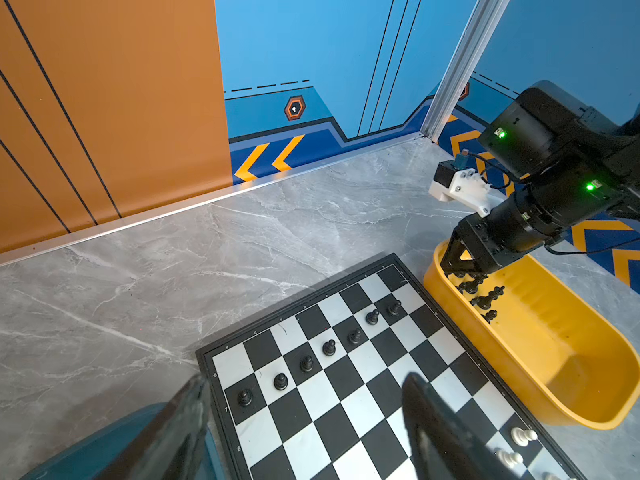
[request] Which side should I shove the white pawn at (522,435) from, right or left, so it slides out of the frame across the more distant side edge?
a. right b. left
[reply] a
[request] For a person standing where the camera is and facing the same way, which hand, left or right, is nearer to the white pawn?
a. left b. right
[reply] b
